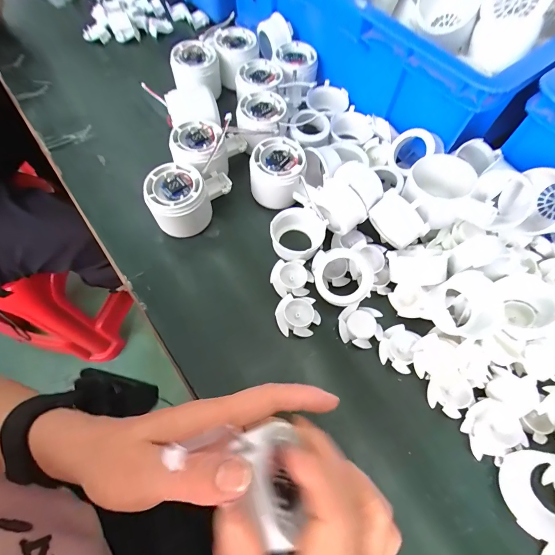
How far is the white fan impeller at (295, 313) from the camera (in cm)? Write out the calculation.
Opposite edges: (274, 316), (320, 316)
Physical size: about 4.2 cm
Size in pixels = 320 - 274 = 46 px
Focal length: about 320 px
Distance = focal length * physical size / size in pixels = 320 * 4.2 / 46 = 29.2 cm
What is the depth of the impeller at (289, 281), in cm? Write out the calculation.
Opposite edges: (270, 278), (313, 278)
Physical size: about 4.3 cm
Size in pixels = 313 - 270 = 43 px
Distance = focal length * physical size / size in pixels = 320 * 4.3 / 43 = 32.0 cm
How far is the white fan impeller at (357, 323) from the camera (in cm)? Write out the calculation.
Opposite edges: (359, 302), (359, 348)
Physical size: about 4.3 cm
Size in pixels = 348 - 302 = 46 px
Distance = focal length * physical size / size in pixels = 320 * 4.3 / 46 = 29.9 cm
